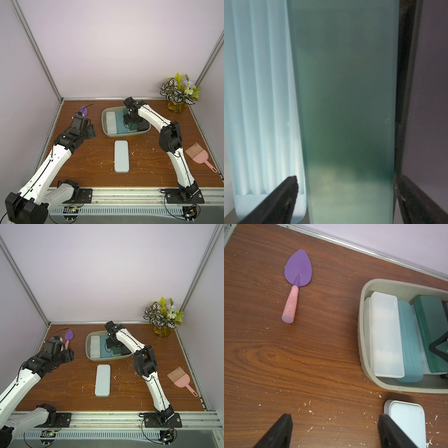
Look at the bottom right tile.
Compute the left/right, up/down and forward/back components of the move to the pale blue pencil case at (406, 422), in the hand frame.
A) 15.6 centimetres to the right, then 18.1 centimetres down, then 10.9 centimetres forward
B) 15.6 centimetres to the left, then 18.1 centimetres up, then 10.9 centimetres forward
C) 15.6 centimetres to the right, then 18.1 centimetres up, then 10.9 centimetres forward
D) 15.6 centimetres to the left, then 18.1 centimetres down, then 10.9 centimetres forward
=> A) 15.6 centimetres to the right, then 18.1 centimetres down, then 10.9 centimetres forward
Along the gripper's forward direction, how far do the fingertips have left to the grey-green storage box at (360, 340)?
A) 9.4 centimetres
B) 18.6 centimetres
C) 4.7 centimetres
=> B) 18.6 centimetres
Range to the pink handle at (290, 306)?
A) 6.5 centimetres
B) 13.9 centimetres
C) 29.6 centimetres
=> C) 29.6 centimetres
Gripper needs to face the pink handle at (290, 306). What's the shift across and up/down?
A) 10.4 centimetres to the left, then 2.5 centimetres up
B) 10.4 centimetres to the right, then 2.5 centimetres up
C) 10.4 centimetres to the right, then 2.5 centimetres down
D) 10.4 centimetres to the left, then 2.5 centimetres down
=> A) 10.4 centimetres to the left, then 2.5 centimetres up
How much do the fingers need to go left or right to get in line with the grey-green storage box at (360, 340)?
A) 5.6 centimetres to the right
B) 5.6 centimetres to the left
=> A) 5.6 centimetres to the right
